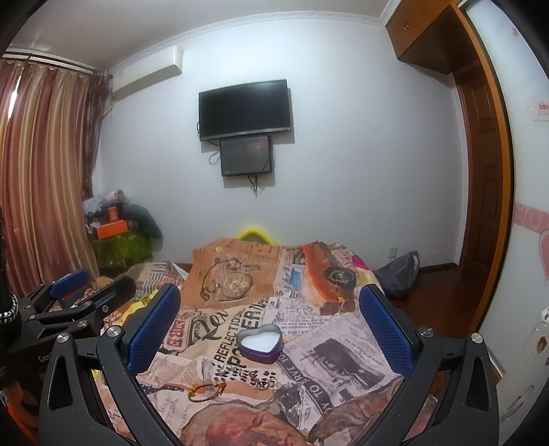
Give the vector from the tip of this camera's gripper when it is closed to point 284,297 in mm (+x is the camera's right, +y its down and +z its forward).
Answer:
(54, 194, 536)

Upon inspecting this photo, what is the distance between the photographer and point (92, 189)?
1670mm

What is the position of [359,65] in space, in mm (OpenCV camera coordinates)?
(773, -1363, 1279)

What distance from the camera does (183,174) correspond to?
1.68 meters

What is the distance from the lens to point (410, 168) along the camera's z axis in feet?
4.72

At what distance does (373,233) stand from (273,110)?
50.17 inches

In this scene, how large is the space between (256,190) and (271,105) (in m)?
0.68

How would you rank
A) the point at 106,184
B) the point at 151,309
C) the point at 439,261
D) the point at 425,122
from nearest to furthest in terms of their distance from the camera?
the point at 151,309, the point at 425,122, the point at 439,261, the point at 106,184

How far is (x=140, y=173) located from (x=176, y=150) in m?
0.46

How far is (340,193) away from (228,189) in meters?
0.89

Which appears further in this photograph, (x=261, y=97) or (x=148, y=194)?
(x=148, y=194)

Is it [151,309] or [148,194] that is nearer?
[151,309]

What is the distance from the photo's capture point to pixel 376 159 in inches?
57.84

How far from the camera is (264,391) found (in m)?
0.29

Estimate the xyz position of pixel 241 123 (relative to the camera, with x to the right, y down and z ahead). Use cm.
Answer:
(-19.7, -78.2, 146.4)

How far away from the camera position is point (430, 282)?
150.5 centimetres

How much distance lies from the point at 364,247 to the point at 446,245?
96.2 cm

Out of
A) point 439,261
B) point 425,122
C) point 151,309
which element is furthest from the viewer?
point 439,261

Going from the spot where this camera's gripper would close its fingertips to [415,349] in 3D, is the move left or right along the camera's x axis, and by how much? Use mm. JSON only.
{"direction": "right", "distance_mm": 58}

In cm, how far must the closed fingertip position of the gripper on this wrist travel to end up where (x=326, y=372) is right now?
32.0

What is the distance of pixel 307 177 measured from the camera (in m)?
1.58

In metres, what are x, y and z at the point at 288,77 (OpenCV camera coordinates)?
(0.171, -1.209, 1.394)

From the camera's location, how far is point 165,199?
1751mm

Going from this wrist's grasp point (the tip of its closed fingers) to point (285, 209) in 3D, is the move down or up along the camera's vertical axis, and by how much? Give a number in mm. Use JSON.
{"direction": "up", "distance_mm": 175}

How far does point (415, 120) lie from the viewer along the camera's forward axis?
132.6 cm

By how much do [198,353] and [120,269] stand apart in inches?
57.58

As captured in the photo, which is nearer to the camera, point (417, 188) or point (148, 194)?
point (417, 188)
